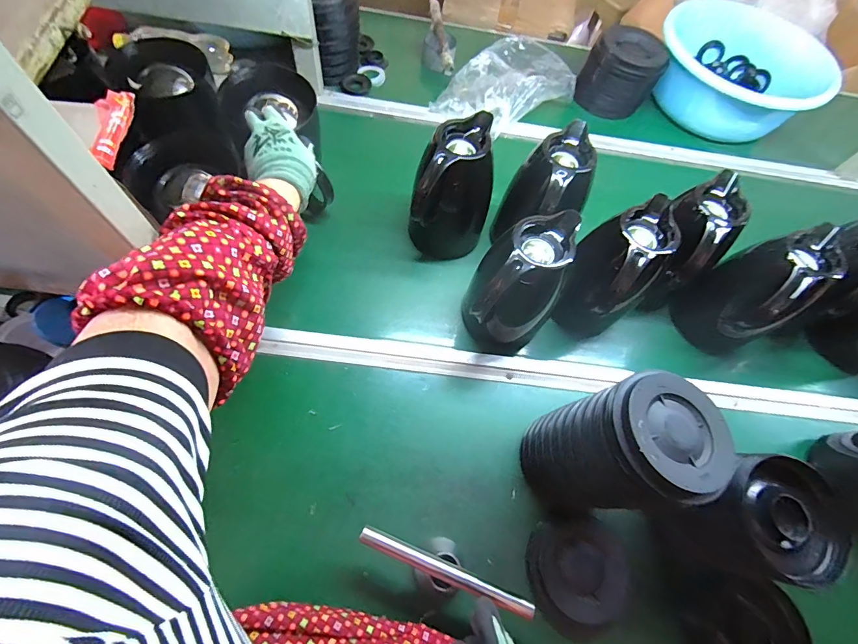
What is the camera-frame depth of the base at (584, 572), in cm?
48.6
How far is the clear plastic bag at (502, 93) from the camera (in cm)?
82.7
